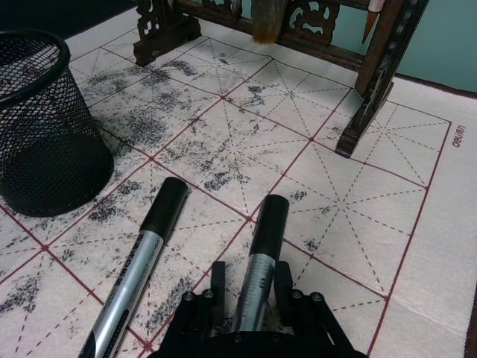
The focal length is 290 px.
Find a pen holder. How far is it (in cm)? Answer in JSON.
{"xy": [45, 134], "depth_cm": 17.5}
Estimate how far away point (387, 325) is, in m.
0.17
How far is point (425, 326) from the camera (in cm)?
16.7
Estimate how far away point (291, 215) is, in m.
0.22
